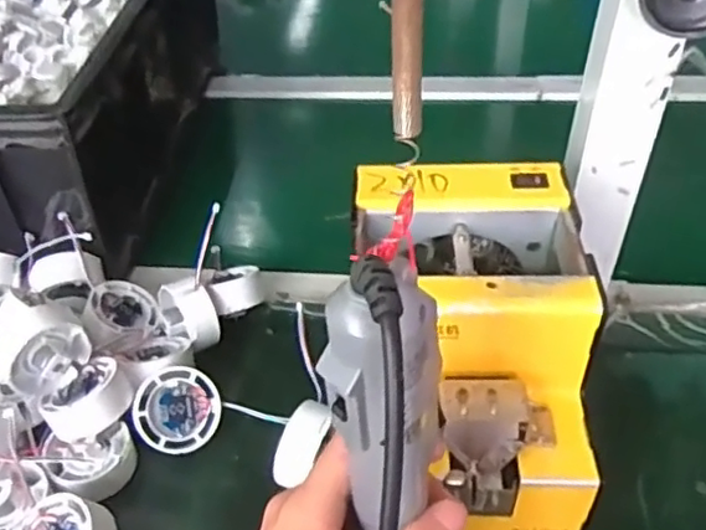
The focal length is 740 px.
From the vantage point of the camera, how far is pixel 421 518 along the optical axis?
309 millimetres

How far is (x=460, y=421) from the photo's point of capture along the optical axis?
14.81 inches

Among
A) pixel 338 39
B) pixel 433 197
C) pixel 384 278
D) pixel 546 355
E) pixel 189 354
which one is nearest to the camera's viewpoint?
pixel 384 278

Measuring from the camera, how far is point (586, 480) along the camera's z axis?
1.208ft

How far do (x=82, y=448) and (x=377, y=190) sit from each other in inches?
9.50

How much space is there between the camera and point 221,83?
866 mm

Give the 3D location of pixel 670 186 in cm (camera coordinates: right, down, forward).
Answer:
(29.6, -7.3, 71.6)

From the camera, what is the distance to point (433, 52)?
1.264 meters

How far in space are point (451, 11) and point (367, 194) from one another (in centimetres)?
87.0

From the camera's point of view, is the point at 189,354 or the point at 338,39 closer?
the point at 189,354

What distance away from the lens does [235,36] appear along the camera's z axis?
1.255 meters

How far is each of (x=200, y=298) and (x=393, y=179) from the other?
0.166 metres

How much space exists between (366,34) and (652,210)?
2.107 feet

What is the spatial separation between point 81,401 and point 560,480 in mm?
277

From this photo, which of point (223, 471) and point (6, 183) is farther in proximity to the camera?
point (6, 183)

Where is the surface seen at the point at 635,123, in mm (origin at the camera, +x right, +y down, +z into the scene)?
(168, -84, 455)

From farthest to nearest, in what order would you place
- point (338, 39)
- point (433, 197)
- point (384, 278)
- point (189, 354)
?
point (338, 39)
point (189, 354)
point (433, 197)
point (384, 278)

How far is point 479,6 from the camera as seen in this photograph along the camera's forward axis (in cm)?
121.6

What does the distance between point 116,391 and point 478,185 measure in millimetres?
254

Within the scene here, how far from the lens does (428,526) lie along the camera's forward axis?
30.7 cm

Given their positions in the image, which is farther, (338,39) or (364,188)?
(338,39)

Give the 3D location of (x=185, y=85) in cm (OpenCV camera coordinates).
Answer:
(-18.1, -19.3, 78.6)

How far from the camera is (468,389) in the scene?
380mm
